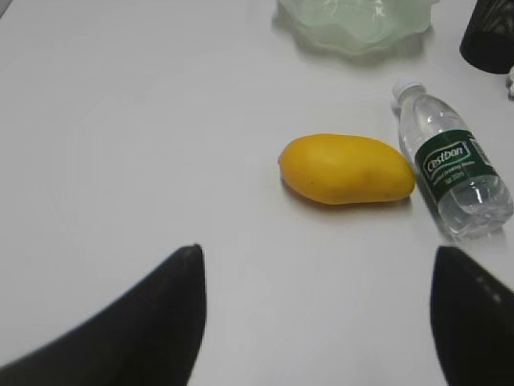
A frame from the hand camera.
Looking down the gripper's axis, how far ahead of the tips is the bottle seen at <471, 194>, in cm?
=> Approximately 25.4 cm
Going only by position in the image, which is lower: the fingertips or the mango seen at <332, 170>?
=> The fingertips
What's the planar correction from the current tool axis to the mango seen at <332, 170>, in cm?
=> Right: 1.8 cm; down: 8.1 cm
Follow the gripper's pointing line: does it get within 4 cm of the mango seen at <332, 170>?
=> No
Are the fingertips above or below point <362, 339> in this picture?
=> Above
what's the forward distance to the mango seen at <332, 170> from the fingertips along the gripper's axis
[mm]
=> Approximately 263 mm
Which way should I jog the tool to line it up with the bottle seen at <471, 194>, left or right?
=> Right
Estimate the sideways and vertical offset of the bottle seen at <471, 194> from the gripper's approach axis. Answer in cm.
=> Right: 13.3 cm; down: 9.9 cm
